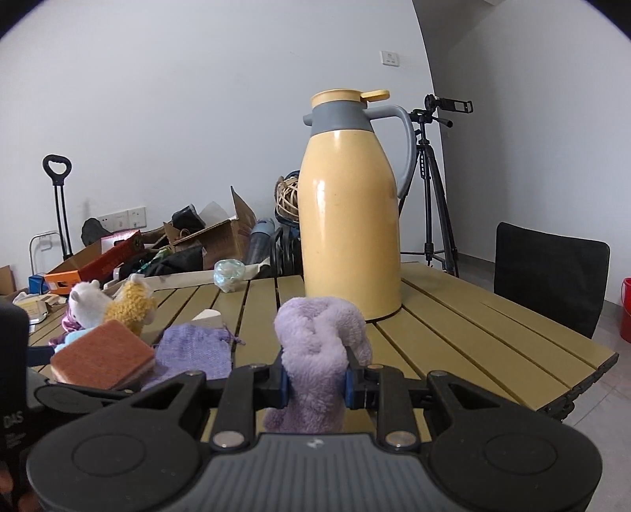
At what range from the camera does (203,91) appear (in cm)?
102.0

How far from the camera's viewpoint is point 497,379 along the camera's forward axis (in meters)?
0.219

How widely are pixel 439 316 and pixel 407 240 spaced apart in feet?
3.231

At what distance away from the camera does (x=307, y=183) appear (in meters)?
0.369

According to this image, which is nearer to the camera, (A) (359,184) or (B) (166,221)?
(A) (359,184)

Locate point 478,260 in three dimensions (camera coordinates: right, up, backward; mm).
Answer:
(1511, 203, -2452)

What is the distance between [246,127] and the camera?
1.099 metres

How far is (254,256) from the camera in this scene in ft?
2.588

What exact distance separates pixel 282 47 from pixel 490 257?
228.1 centimetres

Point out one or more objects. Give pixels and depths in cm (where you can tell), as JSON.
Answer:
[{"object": "red bucket", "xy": [625, 311]}, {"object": "purple fluffy cloth", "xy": [322, 355], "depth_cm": 11.5}]

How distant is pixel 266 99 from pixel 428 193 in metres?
0.791

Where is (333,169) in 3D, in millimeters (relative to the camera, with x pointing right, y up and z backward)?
(20, 139, -342)

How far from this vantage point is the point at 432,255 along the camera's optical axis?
1.072m

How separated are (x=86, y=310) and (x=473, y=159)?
9.123 feet

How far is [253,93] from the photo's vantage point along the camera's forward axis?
3.497 feet

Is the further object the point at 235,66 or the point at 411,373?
the point at 235,66

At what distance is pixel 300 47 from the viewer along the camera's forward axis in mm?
1042

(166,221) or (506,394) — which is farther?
(166,221)
